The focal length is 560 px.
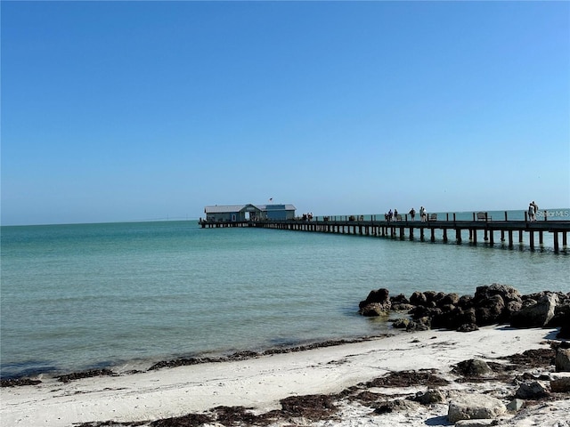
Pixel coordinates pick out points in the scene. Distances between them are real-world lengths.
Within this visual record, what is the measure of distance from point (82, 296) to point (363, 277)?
1081 centimetres

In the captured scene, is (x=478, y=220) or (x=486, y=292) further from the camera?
(x=478, y=220)

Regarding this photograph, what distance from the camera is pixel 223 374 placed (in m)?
9.08

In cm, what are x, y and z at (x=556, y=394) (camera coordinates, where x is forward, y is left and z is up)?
(620, -302, -202)

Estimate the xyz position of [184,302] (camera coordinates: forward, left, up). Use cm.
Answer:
(1750, 314, -281)

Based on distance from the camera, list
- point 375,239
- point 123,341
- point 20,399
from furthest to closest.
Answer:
point 375,239 → point 123,341 → point 20,399

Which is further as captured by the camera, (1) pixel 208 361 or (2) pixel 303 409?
(1) pixel 208 361

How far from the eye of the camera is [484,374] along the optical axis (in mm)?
7766

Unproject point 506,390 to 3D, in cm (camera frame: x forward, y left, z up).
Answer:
(681, -270, -216)

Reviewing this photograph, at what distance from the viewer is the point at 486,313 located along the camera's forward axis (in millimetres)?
12477

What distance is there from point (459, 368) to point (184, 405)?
3929 millimetres

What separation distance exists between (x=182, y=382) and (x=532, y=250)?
2823cm

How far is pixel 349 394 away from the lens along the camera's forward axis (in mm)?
7273

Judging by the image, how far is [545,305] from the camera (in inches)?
455

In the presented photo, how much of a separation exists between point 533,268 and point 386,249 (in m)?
14.5

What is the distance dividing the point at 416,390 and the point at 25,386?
247 inches

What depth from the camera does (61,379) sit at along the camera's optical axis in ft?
31.2

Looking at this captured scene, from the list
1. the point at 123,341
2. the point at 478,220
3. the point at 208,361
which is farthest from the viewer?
the point at 478,220

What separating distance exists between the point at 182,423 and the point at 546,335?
729 cm

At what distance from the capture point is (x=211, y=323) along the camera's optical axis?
14.0m

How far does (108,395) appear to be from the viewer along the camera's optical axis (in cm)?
793

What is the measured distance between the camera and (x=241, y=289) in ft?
66.0

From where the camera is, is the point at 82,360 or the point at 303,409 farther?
the point at 82,360
